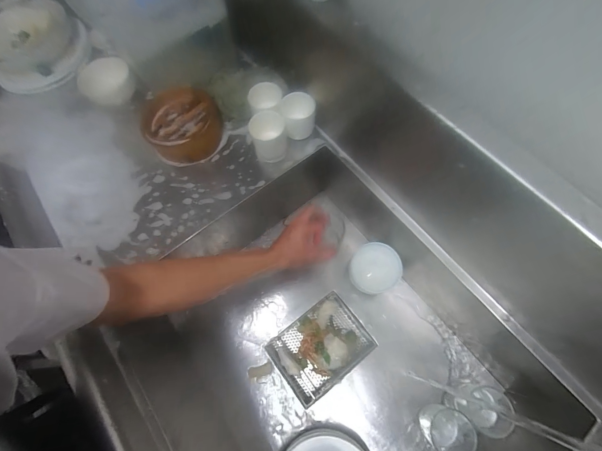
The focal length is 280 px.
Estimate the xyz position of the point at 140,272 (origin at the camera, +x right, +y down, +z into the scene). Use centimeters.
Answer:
(-22.6, 6.6, 39.0)

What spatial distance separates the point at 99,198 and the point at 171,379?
0.396 m

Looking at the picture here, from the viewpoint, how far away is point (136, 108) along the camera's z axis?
2.144 ft

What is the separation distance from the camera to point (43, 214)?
515 millimetres

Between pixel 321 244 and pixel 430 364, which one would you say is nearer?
pixel 321 244

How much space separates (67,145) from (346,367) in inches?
31.74

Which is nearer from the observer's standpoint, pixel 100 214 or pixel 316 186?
pixel 100 214

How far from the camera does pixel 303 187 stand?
67.6cm

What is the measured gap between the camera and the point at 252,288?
2.159 feet

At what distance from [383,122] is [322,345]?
1.713ft

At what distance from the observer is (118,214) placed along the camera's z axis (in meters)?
0.538

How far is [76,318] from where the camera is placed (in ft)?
0.963

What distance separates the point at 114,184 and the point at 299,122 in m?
0.398

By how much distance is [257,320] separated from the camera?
649 millimetres

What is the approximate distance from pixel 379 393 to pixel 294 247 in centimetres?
37.3

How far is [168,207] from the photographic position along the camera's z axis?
53.6 cm

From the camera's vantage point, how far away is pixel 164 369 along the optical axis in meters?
0.574

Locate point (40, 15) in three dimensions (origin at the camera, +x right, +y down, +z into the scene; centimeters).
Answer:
(-61.5, -49.6, 65.4)

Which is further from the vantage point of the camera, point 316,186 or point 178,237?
point 316,186

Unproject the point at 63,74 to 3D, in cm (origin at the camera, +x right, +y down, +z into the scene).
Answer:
(-54.8, -34.7, 63.7)

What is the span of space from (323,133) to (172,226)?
352 millimetres
